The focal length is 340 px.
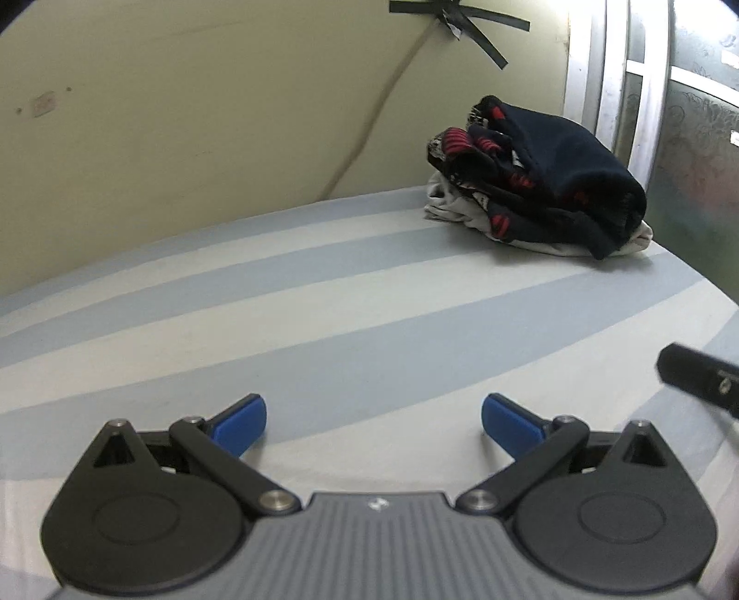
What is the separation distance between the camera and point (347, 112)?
36.7cm

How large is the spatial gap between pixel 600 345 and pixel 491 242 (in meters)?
0.150

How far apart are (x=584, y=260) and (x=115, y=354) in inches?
16.23

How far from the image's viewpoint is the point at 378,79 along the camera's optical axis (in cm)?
35.2

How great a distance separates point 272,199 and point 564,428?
40.6cm

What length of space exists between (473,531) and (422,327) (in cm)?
17.2

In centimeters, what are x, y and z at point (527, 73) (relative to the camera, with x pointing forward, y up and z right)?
(40.9, 38.6, 23.3)

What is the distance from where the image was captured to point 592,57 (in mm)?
371

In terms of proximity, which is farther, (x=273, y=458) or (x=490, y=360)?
(x=490, y=360)

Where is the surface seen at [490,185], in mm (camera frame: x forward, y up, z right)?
(279, 116, 97)

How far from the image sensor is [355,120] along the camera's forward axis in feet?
1.235

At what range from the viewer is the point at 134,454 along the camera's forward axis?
0.210 ft

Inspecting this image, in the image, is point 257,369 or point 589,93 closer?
point 257,369

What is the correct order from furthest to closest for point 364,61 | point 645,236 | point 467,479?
point 364,61
point 645,236
point 467,479

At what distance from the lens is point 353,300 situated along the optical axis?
0.243 metres

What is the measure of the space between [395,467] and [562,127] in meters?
0.387

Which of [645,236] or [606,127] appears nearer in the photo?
[645,236]

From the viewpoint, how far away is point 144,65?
227 millimetres

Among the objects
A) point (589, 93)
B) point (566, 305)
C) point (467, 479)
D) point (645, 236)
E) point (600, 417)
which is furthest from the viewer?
point (589, 93)

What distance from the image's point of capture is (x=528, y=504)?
55 mm

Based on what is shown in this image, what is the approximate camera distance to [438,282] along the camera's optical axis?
0.850 ft

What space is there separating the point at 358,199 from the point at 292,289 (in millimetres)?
209

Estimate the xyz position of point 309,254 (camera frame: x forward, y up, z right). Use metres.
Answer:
(0.298, 0.055, -0.062)
